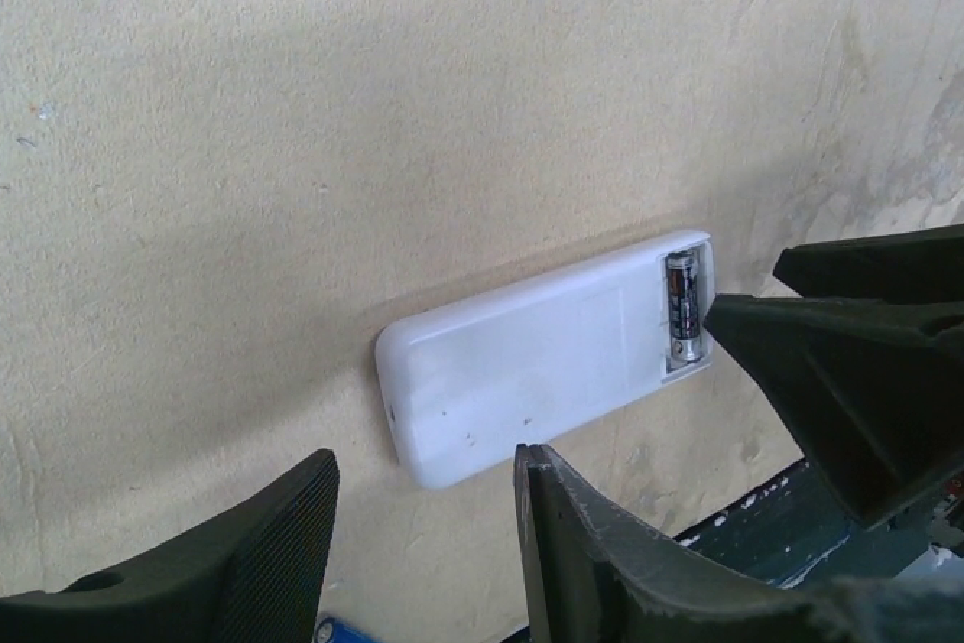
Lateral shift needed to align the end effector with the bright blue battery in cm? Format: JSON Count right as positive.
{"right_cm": -3.3}
